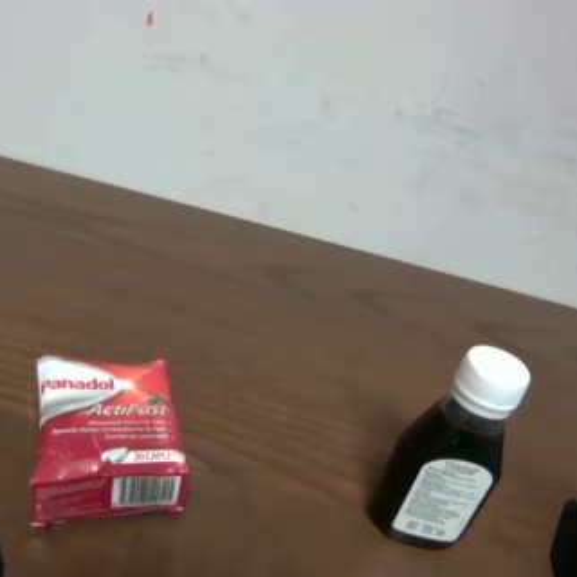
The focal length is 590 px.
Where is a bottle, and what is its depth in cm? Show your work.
Location: (444, 469)
Edge pixels: (413, 422), (499, 477)
Apparent span = sqrt((499 - 413)^2 + (477 - 422)^2) = 102 px
Actual span ≈ 4.7 cm
Depth = focal length * actual span / apparent span = 590 * 4.7 / 102 = 27.2 cm
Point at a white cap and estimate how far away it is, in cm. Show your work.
Location: (493, 377)
Edge pixels: (458, 366), (521, 398)
Apparent span = sqrt((521 - 458)^2 + (398 - 366)^2) = 71 px
Actual span ≈ 3.0 cm
Depth = focal length * actual span / apparent span = 590 * 3.0 / 71 = 24.9 cm
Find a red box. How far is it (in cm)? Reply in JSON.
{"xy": [110, 469], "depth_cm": 26.5}
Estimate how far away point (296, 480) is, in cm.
32.9
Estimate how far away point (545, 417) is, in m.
0.433
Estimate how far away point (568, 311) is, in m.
0.603
